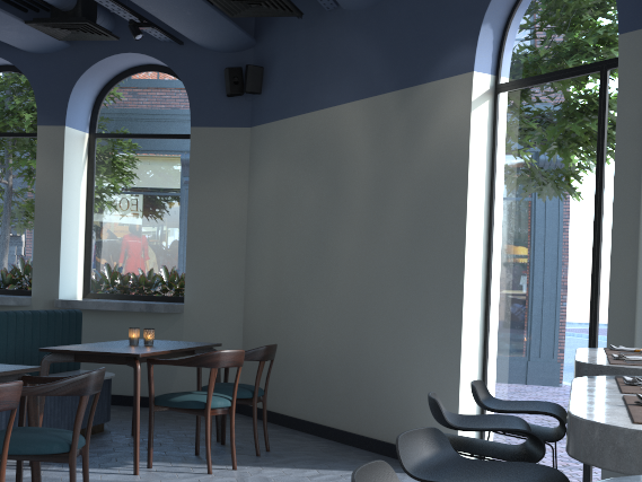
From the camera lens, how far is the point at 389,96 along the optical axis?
7.49 metres

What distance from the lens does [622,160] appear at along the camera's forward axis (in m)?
5.44

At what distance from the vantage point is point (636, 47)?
540 centimetres

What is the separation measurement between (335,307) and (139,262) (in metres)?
3.01

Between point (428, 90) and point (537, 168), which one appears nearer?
point (537, 168)

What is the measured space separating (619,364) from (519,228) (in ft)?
10.7

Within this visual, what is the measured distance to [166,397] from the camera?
21.3 feet

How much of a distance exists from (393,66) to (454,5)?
0.77 m

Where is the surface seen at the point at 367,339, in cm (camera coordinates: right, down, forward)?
(35, 74, 756)

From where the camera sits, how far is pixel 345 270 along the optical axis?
7885 millimetres

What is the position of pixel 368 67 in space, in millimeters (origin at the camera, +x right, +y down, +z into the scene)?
(369, -1331, 7773)

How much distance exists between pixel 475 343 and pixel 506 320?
0.90ft

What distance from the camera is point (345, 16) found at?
319 inches

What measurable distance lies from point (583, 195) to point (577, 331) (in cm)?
82

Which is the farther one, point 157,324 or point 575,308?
point 157,324

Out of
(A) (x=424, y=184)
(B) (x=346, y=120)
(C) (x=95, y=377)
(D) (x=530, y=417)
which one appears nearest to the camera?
(C) (x=95, y=377)

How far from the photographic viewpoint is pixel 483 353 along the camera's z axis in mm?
6653

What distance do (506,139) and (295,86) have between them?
8.80ft

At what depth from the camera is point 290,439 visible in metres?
7.87

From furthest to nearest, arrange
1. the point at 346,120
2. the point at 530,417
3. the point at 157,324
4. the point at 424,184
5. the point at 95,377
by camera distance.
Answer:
the point at 157,324 → the point at 346,120 → the point at 424,184 → the point at 530,417 → the point at 95,377

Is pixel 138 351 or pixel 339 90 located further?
pixel 339 90

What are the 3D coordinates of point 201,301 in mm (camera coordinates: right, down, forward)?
(-1126, 580, 9541)

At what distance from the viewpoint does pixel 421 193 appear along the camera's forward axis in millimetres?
7062
